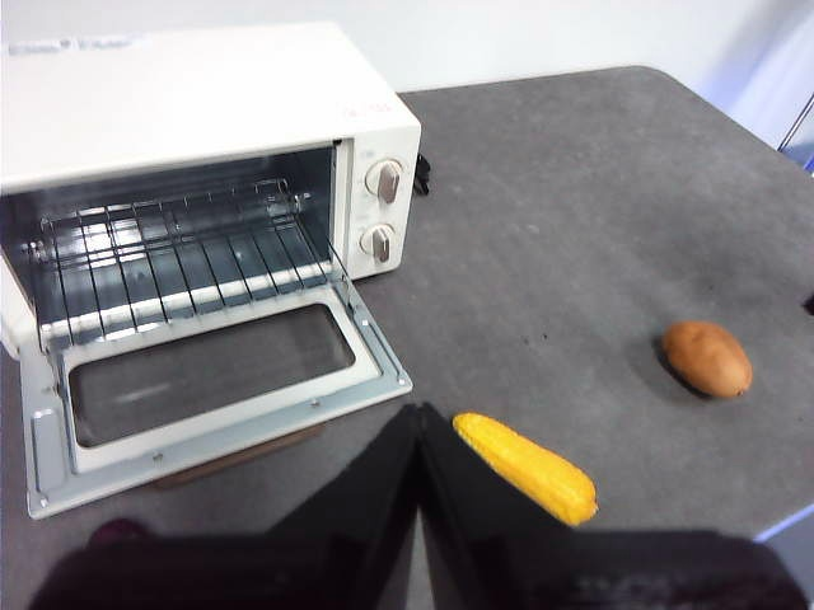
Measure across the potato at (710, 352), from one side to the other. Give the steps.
Real size ≈ 6.9 cm
Opposite edges: (685, 385), (728, 331)
Apparent size = √((728 - 685)² + (385 - 331)²) = 69 px
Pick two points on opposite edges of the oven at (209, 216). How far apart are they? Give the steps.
Real size ≈ 38.3 cm
Opposite edges: (197, 32), (225, 458)
Apparent size = √((225 - 197)² + (458 - 32)²) = 427 px
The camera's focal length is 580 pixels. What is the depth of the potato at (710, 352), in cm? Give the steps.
Distance = focal length × real size / apparent size = 580 × 6.9 / 69 = 58.0 cm
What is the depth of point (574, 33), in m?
1.026
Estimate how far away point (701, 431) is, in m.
0.568
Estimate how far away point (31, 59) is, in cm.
47.8
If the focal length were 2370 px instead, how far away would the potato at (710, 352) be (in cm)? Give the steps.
Distance = focal length × real size / apparent size = 2370 × 6.9 / 69 = 237.0 cm
